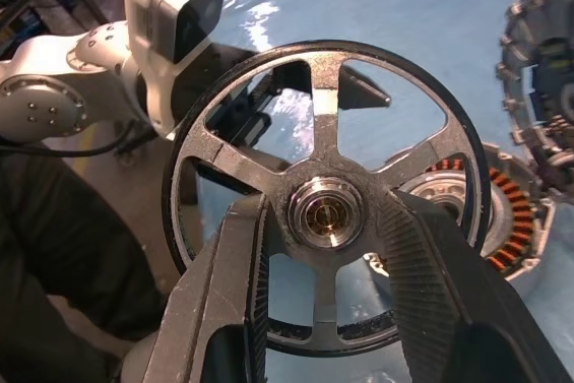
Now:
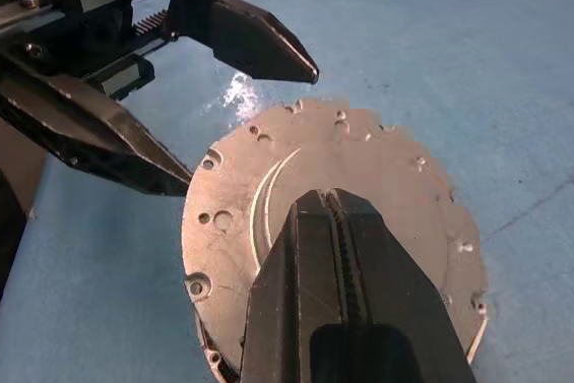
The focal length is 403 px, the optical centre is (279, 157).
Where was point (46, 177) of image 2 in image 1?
[198, 201]
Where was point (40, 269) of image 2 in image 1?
hidden
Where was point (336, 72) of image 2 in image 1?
hidden
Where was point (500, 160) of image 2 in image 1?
hidden
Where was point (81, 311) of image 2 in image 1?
hidden
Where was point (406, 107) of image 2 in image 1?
[462, 87]
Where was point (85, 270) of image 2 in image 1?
hidden
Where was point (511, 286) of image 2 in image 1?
out of view
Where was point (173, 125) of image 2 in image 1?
[280, 144]
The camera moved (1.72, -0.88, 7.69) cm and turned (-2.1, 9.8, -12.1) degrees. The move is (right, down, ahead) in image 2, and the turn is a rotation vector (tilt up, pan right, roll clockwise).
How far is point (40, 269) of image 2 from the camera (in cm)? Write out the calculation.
In image 1: hidden, so can't triangulate
Depth by eye: about 20.8 cm
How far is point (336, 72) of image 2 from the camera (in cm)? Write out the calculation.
In image 1: hidden, so can't triangulate
Depth by eye: about 29.3 cm
